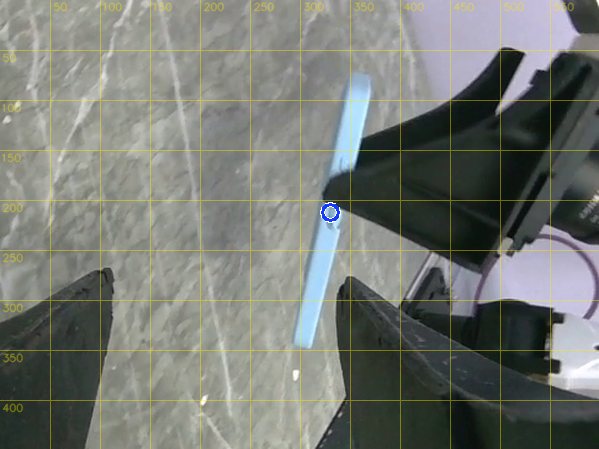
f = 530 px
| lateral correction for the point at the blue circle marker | Right. |
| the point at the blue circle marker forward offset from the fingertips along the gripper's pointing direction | 8.9 cm. |
